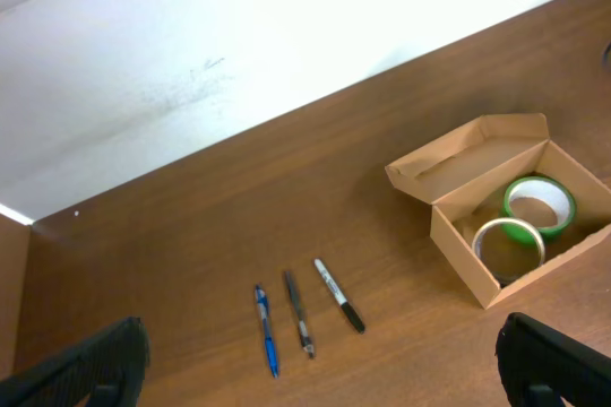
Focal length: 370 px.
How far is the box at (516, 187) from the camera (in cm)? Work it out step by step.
Actual span: about 21.0 cm
Opposite edges: (437, 245), (564, 152)
Span in pixels = sqrt((564 - 437)^2 + (245 - 152)^2) = 157 px
Depth = focal length * actual span / span in pixels = 370 * 21.0 / 157 = 49.5 cm
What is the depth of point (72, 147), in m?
0.671
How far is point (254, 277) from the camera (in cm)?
60.5
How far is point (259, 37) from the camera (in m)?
0.630
